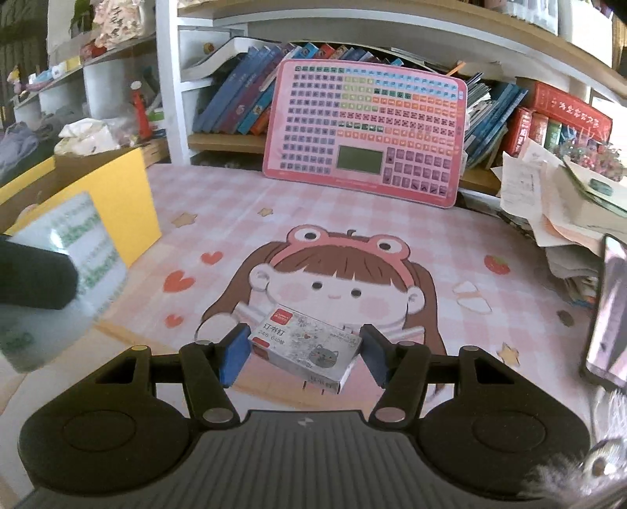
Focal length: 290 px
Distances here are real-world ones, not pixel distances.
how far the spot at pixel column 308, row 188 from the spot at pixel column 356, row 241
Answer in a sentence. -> In the real scene, the spot at pixel column 308, row 188 and the spot at pixel column 356, row 241 are separated by 15.6cm, point to point.
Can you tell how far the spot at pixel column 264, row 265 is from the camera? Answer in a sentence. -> The camera sees the spot at pixel column 264, row 265 at a depth of 30.2cm.
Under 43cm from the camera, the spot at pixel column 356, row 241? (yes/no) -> Yes.
